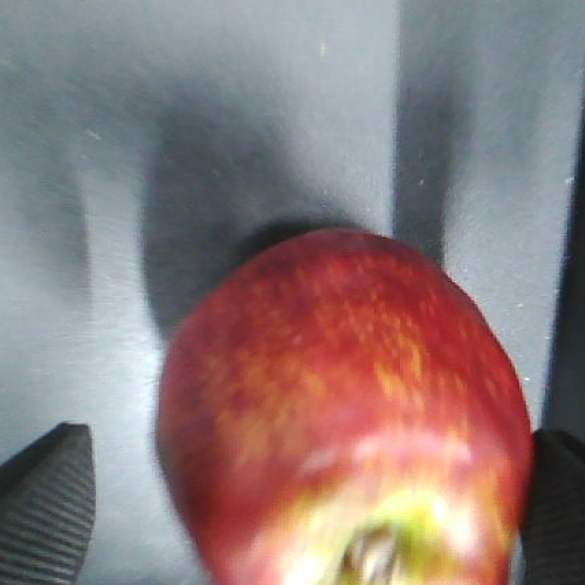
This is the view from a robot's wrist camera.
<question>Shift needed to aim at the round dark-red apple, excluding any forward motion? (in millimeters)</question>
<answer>Right 3 millimeters, up 20 millimeters.</answer>
